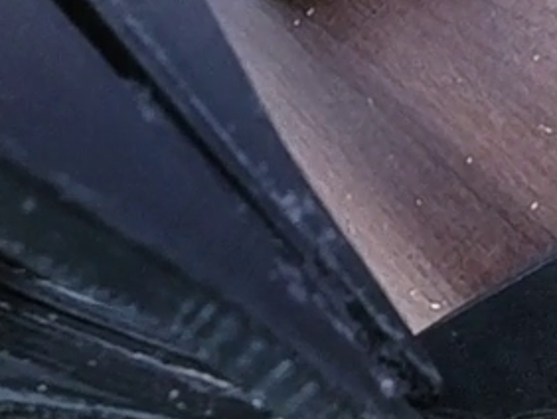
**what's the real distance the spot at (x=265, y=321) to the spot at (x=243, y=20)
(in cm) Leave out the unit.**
19.2

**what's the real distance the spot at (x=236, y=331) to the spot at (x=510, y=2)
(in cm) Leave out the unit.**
16.6

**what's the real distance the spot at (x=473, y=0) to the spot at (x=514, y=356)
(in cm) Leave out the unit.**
11.8

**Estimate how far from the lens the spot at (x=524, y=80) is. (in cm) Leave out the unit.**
17.7

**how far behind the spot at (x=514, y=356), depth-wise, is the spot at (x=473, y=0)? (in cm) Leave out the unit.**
7.2

